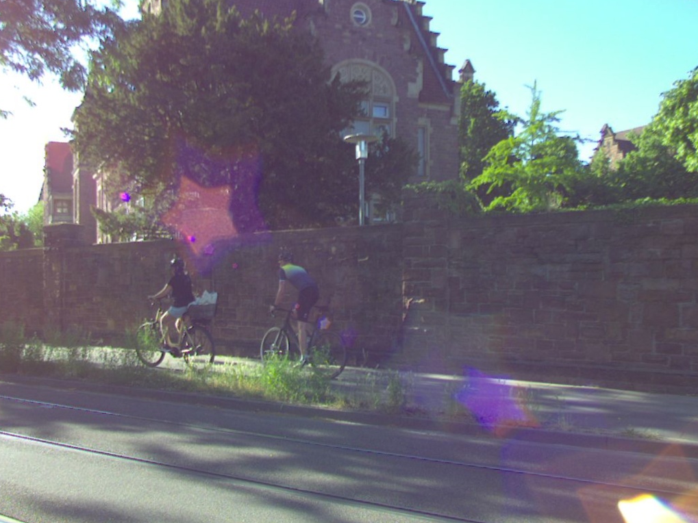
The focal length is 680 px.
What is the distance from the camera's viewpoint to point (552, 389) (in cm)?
899

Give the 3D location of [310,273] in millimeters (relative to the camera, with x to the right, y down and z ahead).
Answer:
(-578, 166, 10029)

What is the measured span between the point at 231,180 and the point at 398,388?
13486 mm

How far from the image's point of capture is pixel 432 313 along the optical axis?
1057cm

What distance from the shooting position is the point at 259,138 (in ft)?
55.9

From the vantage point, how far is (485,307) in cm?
1030

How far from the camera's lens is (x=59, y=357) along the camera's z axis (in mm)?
10754

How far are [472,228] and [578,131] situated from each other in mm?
41457

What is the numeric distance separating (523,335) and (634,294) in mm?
1489

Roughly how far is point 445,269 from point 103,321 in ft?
26.7

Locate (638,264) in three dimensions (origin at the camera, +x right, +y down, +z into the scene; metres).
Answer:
(3.64, 0.05, 9.29)

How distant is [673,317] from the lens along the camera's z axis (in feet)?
29.8

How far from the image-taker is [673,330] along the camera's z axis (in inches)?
357

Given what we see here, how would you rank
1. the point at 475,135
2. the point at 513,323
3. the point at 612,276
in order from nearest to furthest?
the point at 612,276 → the point at 513,323 → the point at 475,135

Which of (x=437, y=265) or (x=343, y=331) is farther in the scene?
(x=437, y=265)

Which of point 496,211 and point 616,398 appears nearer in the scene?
point 616,398

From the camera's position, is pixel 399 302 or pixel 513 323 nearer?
pixel 513 323

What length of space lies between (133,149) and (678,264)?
46.0ft

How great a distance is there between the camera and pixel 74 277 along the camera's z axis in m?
15.3

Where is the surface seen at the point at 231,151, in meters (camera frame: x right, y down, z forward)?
(-3.06, -2.77, 17.49)

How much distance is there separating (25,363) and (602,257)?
877 centimetres

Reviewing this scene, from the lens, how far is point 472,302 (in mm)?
10424

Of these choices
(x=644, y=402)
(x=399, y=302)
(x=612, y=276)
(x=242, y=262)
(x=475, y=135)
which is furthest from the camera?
(x=475, y=135)
